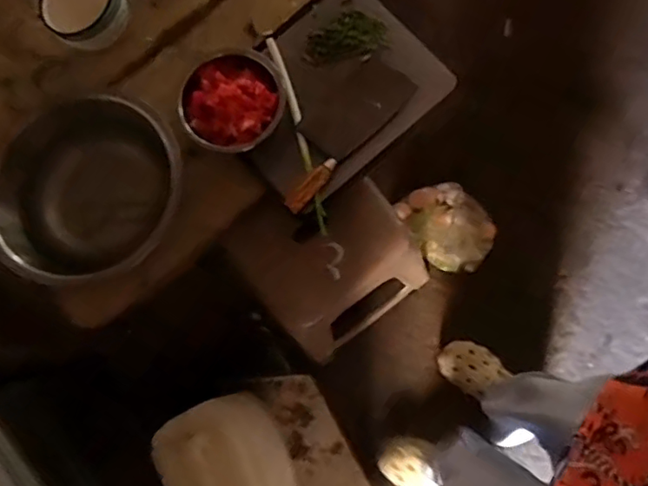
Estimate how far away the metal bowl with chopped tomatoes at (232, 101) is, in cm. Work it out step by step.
Opposite edges: (178, 101), (285, 101)
Actual size parallel to the image plane ≈ 17.3 cm
Apparent size = 285 - 178 = 107 px
Focal length ≈ 570 px
Depth = focal length · actual size / apparent size = 570 · 17.3 / 107 = 92.2 cm
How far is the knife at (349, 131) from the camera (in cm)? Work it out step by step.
Opposite edges: (416, 87), (327, 184)
Actual size parallel to the image plane ≈ 21.6 cm
Apparent size = √((416 - 327)² + (184 - 87)²) = 132 px
Depth = focal length · actual size / apparent size = 570 · 21.6 / 132 = 93.3 cm
